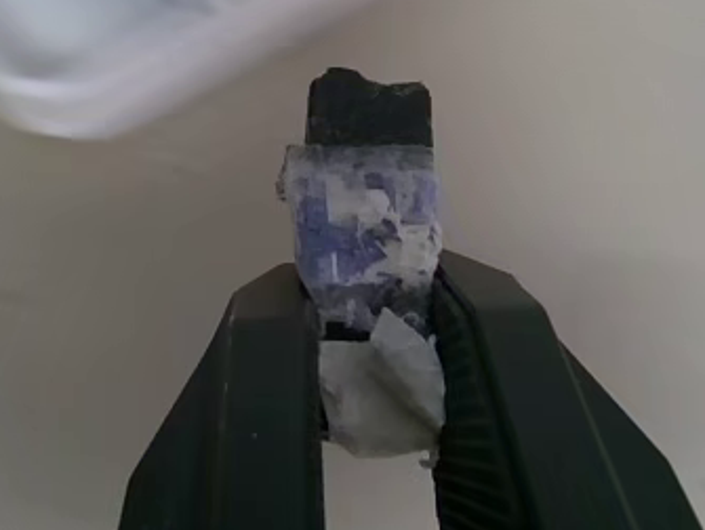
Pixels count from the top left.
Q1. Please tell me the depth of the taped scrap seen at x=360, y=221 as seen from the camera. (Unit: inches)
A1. around 3.3 in

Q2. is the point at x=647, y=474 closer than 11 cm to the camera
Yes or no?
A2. yes

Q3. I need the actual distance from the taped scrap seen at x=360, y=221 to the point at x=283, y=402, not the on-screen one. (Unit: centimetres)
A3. around 2.4 cm

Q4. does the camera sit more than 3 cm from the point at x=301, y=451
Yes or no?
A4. yes

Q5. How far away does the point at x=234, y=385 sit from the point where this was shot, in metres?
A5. around 0.068 m

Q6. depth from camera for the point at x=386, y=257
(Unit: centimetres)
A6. around 8.4 cm

